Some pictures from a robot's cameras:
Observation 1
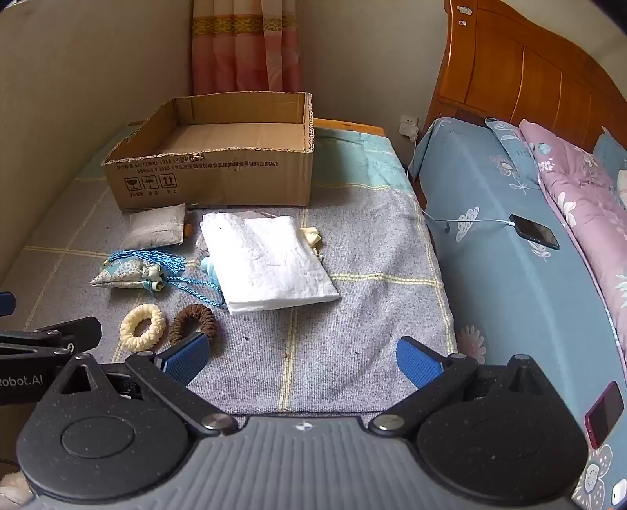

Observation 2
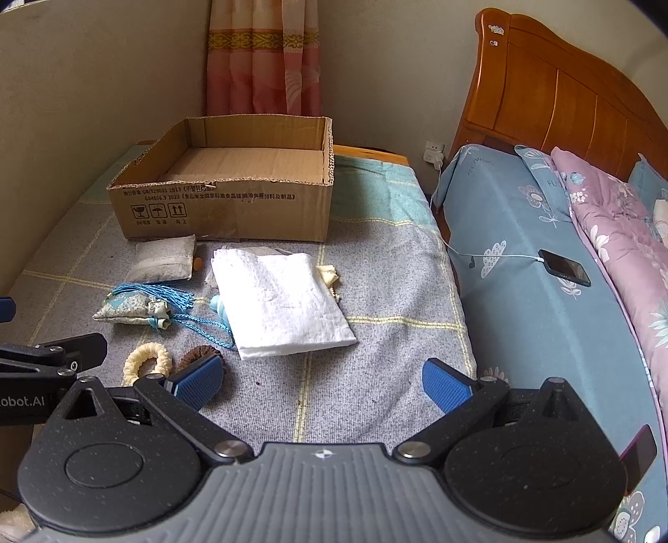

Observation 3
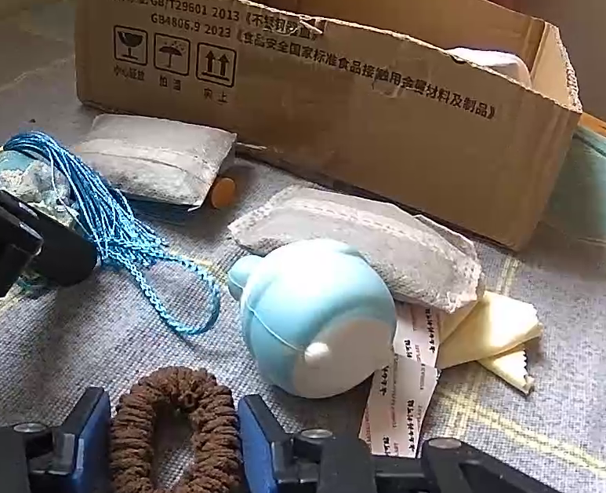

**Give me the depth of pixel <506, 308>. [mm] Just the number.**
226

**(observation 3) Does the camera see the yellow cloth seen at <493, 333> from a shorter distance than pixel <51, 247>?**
nope

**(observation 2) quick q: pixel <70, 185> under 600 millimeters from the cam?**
yep

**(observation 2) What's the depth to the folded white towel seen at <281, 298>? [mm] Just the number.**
252

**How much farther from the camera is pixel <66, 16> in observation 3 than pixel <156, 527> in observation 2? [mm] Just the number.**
406

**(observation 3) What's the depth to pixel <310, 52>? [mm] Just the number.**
252

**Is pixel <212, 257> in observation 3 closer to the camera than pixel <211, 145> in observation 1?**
yep

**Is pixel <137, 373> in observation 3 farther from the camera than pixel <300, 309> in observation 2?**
nope

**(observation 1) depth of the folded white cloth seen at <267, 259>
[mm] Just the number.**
249

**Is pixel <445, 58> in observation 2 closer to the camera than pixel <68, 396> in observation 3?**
nope

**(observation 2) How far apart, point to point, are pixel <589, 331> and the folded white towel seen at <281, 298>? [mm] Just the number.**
618

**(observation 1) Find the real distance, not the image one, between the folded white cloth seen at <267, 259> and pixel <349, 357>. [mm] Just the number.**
108

